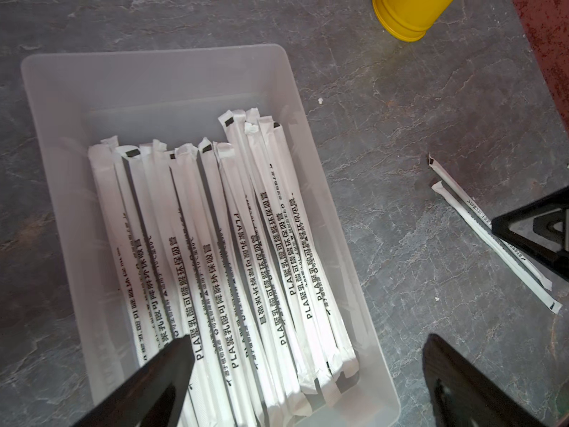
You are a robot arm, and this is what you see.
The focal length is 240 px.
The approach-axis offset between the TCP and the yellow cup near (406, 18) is 12.6 in.
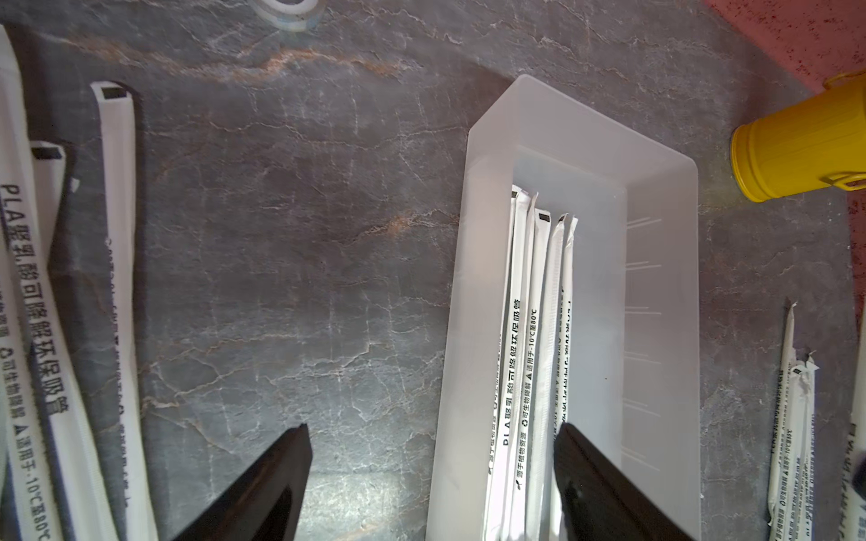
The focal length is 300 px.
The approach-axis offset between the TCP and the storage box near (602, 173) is 8.2 in.
